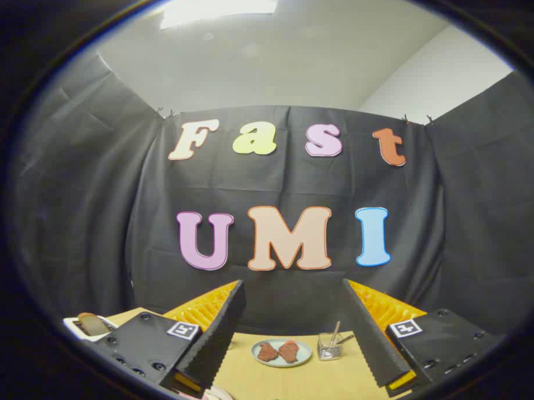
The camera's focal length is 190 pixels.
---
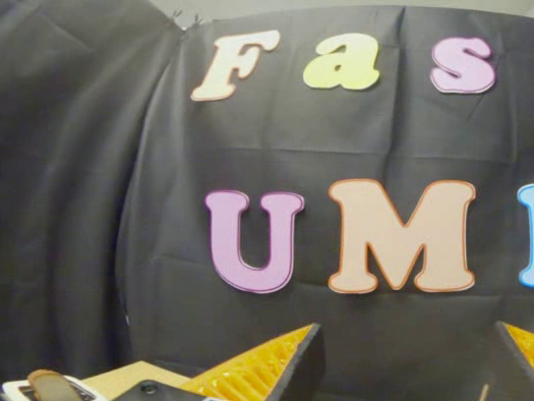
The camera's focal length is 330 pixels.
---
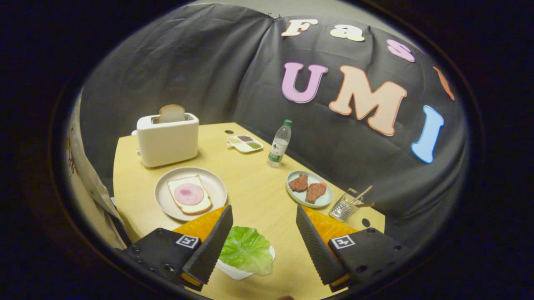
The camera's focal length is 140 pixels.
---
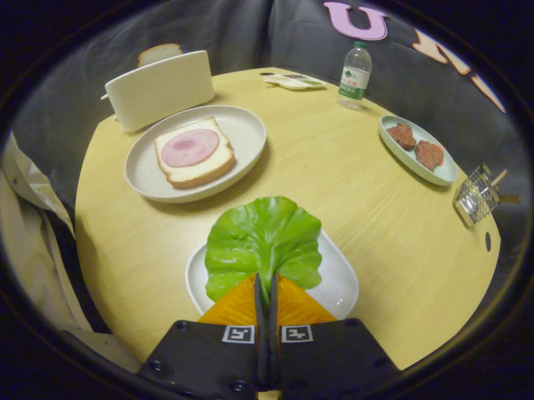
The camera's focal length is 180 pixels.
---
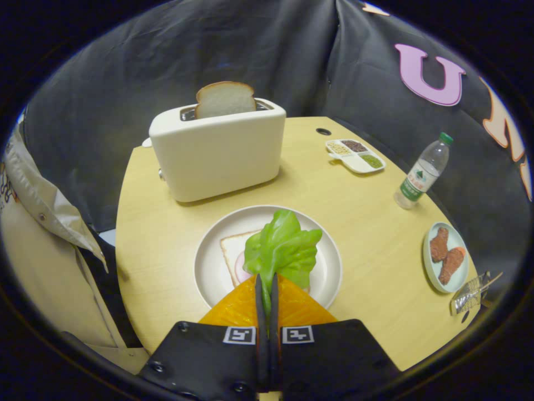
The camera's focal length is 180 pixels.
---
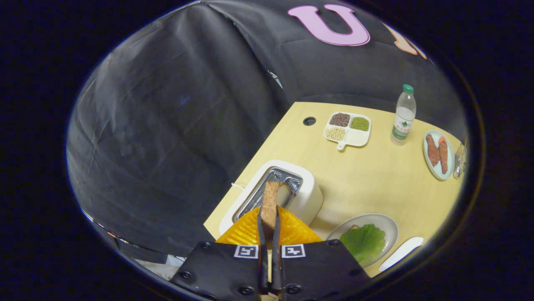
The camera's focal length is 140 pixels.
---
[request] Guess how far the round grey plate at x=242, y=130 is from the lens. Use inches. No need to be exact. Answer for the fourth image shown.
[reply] 11
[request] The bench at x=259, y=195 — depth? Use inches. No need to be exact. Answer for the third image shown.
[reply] 17
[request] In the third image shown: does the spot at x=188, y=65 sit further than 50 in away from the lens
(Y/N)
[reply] N
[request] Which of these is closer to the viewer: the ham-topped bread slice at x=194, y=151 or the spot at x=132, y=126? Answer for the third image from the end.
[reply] ham-topped bread slice at x=194, y=151
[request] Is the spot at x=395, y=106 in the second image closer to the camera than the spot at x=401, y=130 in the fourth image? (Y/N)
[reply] N
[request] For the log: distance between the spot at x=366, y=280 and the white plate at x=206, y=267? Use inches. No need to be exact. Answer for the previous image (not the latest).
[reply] 10
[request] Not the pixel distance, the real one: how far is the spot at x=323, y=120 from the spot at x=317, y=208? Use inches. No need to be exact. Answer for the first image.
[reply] 22
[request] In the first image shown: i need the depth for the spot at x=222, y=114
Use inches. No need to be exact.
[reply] 39
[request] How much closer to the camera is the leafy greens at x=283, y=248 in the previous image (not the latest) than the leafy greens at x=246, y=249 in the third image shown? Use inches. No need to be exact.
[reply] 4
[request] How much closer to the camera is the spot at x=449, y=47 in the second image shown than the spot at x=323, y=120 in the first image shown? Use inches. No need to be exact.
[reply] 6
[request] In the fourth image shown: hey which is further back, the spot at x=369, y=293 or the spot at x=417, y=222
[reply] spot at x=417, y=222
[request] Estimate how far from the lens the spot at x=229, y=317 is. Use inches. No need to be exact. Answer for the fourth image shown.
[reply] 3
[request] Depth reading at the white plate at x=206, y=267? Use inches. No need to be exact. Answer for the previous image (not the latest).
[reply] 9
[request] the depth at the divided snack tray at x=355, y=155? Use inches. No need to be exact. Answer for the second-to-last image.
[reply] 18
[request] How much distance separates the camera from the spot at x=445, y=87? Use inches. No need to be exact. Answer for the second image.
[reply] 29
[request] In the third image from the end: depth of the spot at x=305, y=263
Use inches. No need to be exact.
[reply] 6
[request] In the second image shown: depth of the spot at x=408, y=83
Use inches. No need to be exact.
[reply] 30
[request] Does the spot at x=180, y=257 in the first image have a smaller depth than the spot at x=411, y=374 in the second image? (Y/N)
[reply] N
